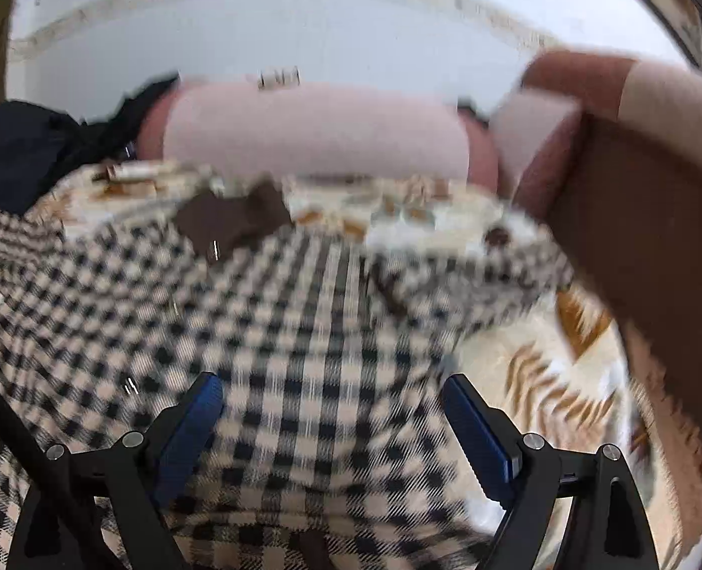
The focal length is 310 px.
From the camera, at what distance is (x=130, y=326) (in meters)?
0.223

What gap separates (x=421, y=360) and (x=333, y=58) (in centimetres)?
79.9

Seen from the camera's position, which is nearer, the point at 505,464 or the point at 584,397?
the point at 505,464

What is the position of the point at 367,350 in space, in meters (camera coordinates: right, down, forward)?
(0.013, 0.050, 0.233)

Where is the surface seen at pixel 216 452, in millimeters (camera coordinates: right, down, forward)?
(-88, 112, 170)

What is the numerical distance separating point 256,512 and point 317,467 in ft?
0.169

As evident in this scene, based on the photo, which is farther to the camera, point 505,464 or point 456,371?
point 456,371

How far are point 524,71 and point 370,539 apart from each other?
110.5cm

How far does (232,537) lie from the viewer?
0.125 metres

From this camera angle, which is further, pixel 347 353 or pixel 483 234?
pixel 483 234

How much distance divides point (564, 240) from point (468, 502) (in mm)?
643

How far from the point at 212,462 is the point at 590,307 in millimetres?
473

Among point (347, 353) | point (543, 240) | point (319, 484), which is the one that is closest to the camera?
point (319, 484)

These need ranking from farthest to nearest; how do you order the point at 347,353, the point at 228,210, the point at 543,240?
the point at 543,240 > the point at 228,210 > the point at 347,353

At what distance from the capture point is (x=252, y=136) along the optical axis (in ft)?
1.734

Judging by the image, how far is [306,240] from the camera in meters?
0.389

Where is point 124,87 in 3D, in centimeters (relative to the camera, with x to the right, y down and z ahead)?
(-66.1, -59.9, 58.6)

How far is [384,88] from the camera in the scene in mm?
727

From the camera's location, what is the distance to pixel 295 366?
8.87 inches

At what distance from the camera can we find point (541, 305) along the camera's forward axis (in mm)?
372

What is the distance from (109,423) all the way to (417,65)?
970 mm

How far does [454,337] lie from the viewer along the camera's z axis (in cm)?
25.7

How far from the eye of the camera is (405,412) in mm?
210
